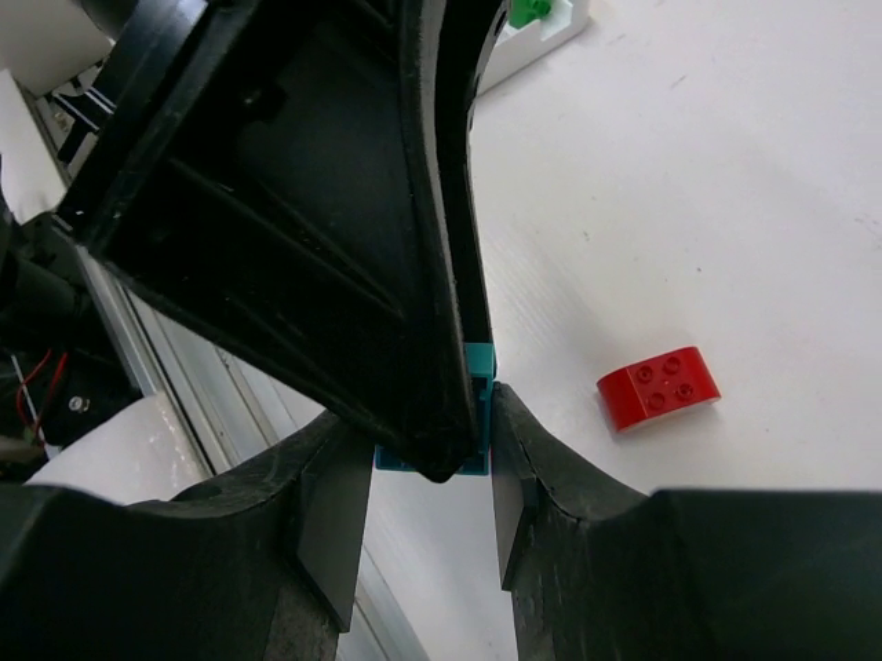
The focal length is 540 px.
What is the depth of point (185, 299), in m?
0.096
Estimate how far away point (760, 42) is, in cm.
41.6
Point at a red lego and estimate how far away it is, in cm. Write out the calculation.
Position in the image: (663, 384)
Endpoints: (606, 404), (707, 371)
Size in pixels = sqrt((707 - 606)^2 + (404 - 371)^2) = 106 px
Physical size: about 5.9 cm
Depth = focal length * physical size / size in pixels = 540 * 5.9 / 106 = 30.1 cm
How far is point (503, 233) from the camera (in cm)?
38.9
